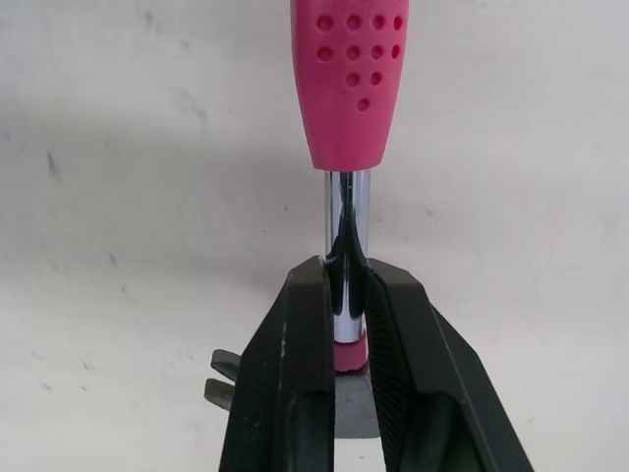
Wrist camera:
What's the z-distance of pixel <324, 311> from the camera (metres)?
Approx. 0.071 metres
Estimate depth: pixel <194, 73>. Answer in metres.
Approx. 0.120 metres
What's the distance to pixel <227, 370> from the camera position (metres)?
Approx. 0.100 metres
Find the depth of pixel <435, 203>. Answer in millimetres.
Approx. 140 millimetres
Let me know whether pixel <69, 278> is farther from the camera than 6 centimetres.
Yes
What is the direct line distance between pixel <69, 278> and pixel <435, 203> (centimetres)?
Approx. 13.6 centimetres
